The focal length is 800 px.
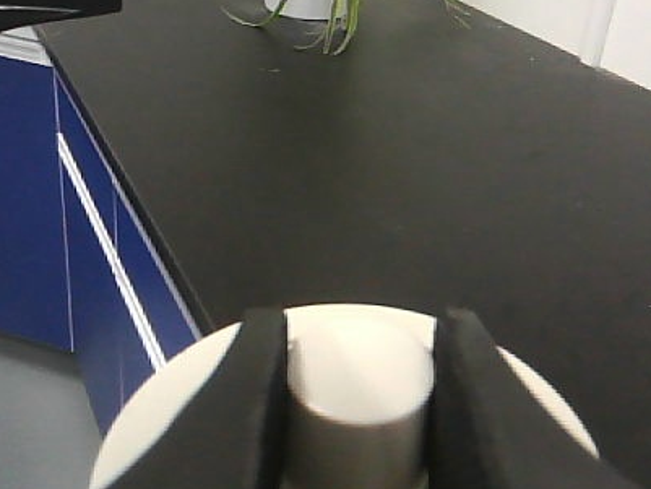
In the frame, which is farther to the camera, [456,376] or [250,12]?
[250,12]

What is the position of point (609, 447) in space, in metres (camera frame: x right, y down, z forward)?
(0.181, 0.128, 0.514)

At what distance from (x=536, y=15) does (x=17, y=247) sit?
3.257ft

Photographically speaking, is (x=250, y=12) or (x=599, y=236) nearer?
(x=599, y=236)

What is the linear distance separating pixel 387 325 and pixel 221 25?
1.119 meters

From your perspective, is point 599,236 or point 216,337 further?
point 599,236

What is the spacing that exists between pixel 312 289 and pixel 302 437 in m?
0.526

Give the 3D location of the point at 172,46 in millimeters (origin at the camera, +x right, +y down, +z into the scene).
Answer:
(-207, -271, 1077)

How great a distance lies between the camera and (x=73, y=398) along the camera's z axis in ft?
5.336

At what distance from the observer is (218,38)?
3.688 feet

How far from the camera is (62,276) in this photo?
1.463 m

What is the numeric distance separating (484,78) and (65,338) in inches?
37.29

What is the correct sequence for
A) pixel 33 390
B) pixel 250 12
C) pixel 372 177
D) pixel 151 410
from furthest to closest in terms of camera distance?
1. pixel 33 390
2. pixel 250 12
3. pixel 372 177
4. pixel 151 410

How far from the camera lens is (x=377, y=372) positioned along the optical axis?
11.4cm

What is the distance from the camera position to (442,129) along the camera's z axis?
917 mm

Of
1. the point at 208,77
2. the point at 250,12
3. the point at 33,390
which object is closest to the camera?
the point at 208,77

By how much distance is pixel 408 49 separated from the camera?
115.0 centimetres

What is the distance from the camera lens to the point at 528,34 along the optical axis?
4.162ft

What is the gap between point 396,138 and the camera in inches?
34.69

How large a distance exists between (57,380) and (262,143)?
101.7 centimetres

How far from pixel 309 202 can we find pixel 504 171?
226 millimetres

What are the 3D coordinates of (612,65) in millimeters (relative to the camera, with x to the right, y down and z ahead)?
(426, -264, 1146)

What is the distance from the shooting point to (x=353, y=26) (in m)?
1.158
